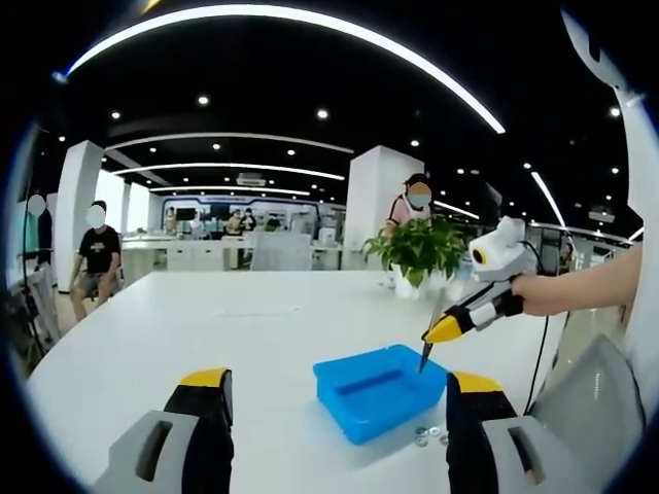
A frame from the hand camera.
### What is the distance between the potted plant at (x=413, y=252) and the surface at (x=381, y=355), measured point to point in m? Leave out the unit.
0.496

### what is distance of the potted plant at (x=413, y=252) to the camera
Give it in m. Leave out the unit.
0.743

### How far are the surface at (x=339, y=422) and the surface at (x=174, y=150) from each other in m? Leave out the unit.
4.843

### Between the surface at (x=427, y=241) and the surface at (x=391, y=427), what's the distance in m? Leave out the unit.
0.630

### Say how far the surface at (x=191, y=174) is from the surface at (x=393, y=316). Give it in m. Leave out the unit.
5.741

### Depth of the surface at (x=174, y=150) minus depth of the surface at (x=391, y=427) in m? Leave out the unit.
2.600

